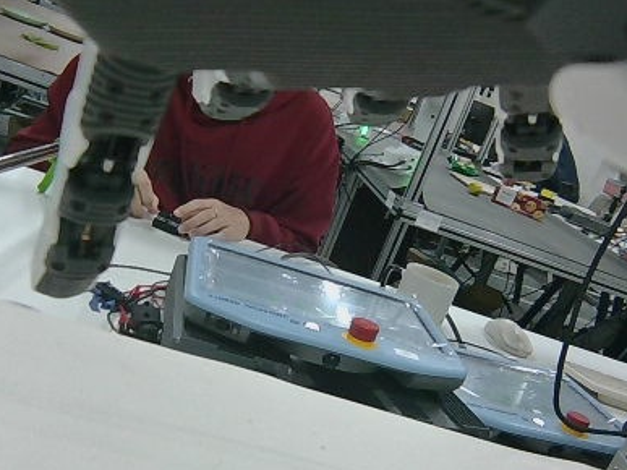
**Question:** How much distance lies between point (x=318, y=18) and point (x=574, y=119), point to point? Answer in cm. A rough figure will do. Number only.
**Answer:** 3

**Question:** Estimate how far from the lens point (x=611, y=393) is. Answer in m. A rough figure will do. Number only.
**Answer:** 1.17

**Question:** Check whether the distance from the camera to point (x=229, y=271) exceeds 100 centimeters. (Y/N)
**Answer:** N

